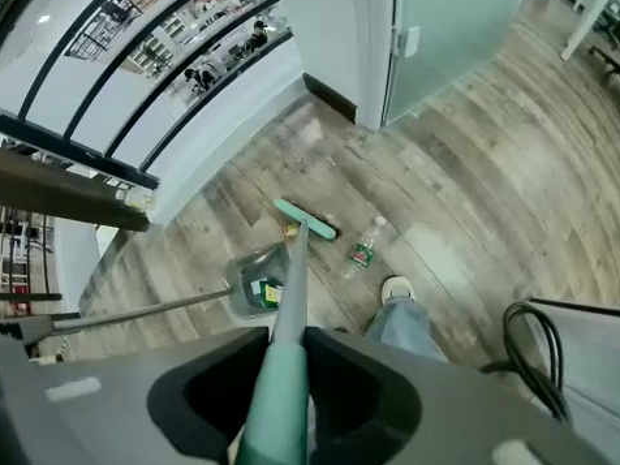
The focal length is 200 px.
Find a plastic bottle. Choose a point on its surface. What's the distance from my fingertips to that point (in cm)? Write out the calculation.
Where the fingertips would meet: at (277, 328), depth ≈ 10.7 cm
Plastic bottle: at (365, 249), depth ≈ 62.1 cm
Ahead = object depth - fingertip depth = 62.1 - 10.7 = 51.4 cm
Right of the fingertips ≈ 25.3 cm
Down from the fingertips ≈ -0.8 cm
Straight-line distance = √(ahead² + right² + down²) = √(51.4² + 25.3² + (-0.8)²) = 57.3 cm
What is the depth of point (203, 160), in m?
0.836
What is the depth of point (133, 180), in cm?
77.7
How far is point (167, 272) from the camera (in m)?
0.932
